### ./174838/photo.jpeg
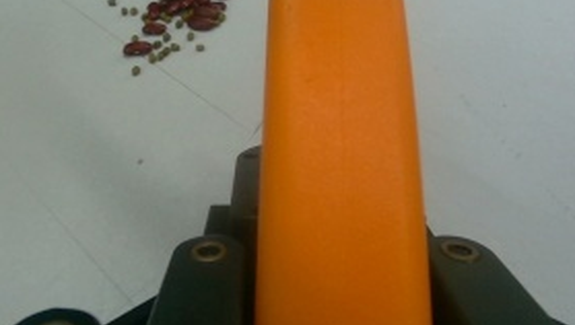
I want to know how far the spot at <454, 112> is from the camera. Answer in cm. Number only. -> 22.6
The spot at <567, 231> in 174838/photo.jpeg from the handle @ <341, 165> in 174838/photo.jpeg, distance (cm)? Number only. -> 16.1
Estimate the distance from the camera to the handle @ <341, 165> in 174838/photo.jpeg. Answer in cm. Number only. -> 7.1
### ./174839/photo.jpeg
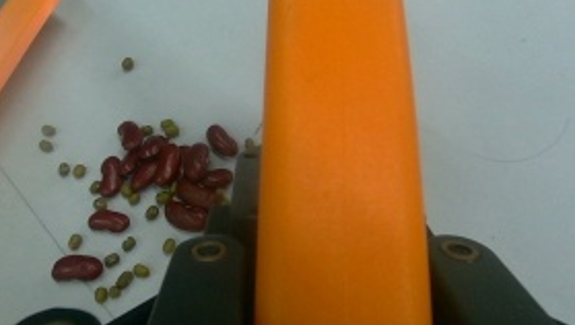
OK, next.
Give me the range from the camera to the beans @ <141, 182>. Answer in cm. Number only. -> 16.3
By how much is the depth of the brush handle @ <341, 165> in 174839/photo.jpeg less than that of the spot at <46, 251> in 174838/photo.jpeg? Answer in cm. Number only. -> 11.6
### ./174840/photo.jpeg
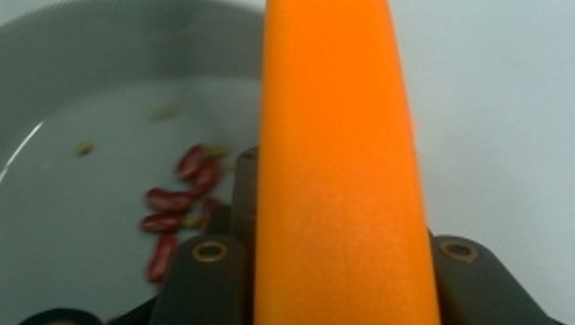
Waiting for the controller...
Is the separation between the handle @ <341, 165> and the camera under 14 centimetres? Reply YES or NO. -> YES
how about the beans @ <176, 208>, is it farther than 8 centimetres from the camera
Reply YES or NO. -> YES
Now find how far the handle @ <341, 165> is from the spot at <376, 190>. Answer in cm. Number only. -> 0.7
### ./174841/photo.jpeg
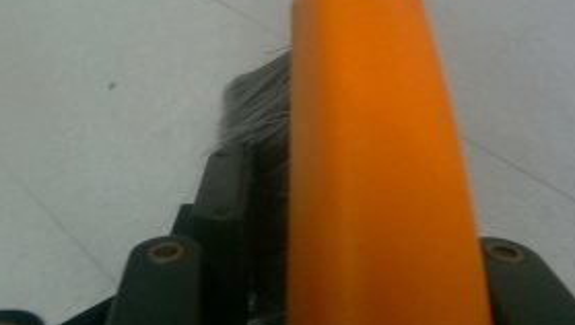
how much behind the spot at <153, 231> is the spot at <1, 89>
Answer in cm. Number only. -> 3.0
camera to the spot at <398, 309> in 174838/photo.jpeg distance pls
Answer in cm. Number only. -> 6.5
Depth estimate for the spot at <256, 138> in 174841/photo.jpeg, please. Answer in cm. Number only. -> 12.1
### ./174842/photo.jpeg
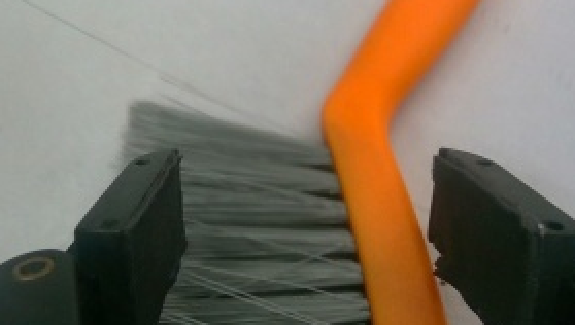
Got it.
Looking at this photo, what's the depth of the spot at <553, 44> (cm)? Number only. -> 15.0
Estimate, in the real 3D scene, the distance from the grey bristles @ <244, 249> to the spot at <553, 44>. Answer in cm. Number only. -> 12.2
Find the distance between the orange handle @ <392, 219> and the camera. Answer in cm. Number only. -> 10.4
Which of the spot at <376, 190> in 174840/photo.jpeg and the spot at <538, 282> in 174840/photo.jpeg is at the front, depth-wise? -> spot at <376, 190> in 174840/photo.jpeg
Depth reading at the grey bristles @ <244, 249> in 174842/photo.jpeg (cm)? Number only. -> 11.0
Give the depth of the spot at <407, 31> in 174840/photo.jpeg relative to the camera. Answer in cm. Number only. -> 20.8
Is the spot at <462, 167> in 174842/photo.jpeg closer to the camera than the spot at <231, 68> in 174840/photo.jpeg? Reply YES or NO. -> YES
